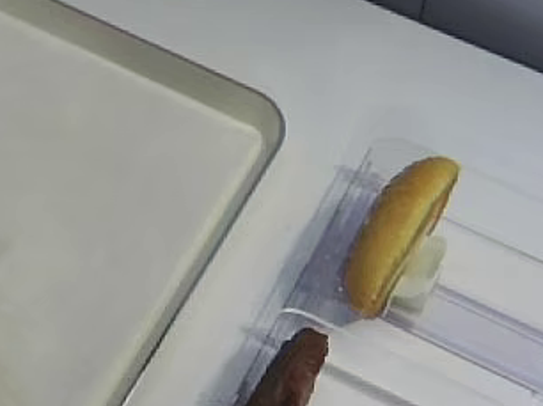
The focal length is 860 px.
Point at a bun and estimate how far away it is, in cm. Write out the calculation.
Pixel: (405, 213)
Edge pixels: (350, 303), (440, 156)
Size in pixels = √((440 - 350)² + (303 - 156)²) = 172 px
Real size ≈ 8.6 cm
Distance = focal length × real size / size in pixels = 860 × 8.6 / 172 = 43.0 cm
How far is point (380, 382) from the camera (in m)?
0.484
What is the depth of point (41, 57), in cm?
55.7
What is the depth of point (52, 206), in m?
0.516
